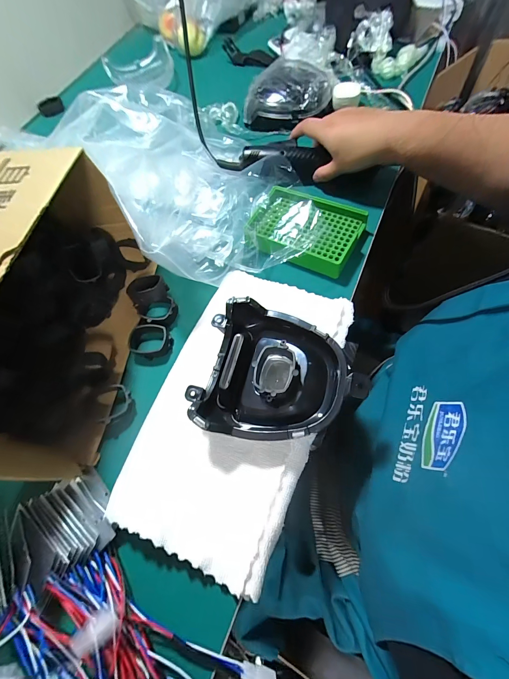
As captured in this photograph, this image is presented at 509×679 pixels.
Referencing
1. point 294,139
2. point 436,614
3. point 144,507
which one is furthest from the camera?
point 294,139

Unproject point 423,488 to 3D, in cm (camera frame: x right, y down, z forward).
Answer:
(13.4, 11.8, 22.8)

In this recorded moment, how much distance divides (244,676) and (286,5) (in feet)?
3.679

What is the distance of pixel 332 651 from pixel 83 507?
0.365 meters

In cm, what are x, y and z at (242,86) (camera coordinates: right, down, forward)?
(-2.7, -58.0, 66.1)

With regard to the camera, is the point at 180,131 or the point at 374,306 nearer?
the point at 180,131

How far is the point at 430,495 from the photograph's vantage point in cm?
21.9

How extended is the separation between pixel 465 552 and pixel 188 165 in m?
0.497

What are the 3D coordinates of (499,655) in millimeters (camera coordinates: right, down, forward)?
(122, 158, 144)

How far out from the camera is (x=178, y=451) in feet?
0.950

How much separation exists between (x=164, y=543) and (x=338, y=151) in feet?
1.550

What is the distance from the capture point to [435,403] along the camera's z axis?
0.260 metres

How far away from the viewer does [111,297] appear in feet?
1.234

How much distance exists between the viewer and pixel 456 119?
315 millimetres

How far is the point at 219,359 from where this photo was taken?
297 millimetres

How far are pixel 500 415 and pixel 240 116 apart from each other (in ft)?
1.959

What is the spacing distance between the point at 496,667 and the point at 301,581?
0.260 metres

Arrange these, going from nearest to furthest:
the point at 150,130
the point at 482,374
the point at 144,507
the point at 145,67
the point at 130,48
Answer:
the point at 482,374
the point at 144,507
the point at 150,130
the point at 145,67
the point at 130,48

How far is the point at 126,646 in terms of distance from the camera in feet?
0.740

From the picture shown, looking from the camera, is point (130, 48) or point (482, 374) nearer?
point (482, 374)

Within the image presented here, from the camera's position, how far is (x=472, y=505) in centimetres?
19.0

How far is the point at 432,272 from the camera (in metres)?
0.475

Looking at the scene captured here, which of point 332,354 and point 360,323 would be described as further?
point 360,323
